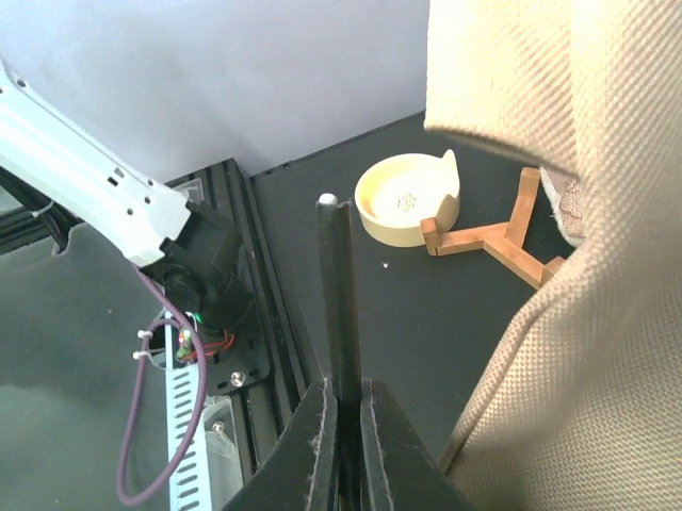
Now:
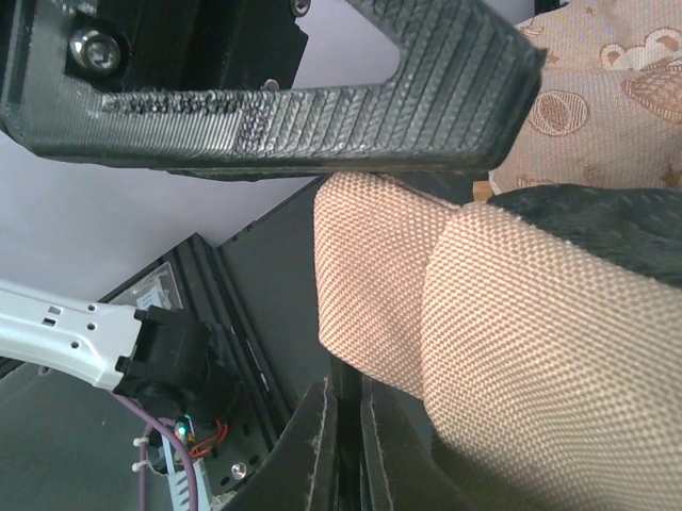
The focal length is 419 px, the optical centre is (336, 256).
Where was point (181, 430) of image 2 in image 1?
[186, 332]
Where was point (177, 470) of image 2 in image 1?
[176, 366]
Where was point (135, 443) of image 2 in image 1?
[139, 334]
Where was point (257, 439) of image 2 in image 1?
[260, 353]
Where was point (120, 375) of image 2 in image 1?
[161, 255]
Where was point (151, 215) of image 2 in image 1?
[195, 129]
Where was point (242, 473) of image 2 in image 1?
[240, 381]
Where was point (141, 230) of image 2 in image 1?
[181, 141]
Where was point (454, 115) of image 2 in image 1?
out of view
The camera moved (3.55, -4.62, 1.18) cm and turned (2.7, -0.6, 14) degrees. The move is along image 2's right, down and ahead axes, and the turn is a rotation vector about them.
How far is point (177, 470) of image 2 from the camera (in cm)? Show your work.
In image 1: (176, 366)
Lens distortion: small
Corrected for the turn = (176, 366) rotated by (-2.7, 0.6, -14) degrees = (213, 422)
Parallax in y = 422 - 470 = -48 px
Pixels from centre = 422 - 256 = 166 px
Depth = (focal length · move down - pixels from centre · move ahead) / parallax = (419 · (-4.62) - 166 · 1.18) / (-48) = (-1935.78 - 195.88) / (-48) = -2131.66 / (-48) = 44.4 cm
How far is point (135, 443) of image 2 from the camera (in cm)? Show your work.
In image 1: (139, 334)
Lens distortion: small
Corrected for the turn = (139, 334) rotated by (-2.7, 0.6, -14) degrees = (169, 399)
Parallax in y = 399 - 443 = -44 px
Pixels from centre = 399 - 256 = 143 px
Depth = (focal length · move down - pixels from centre · move ahead) / parallax = (419 · (-4.62) - 143 · 1.18) / (-44) = (-1935.78 - 168.74) / (-44) = -2104.52 / (-44) = 47.8 cm
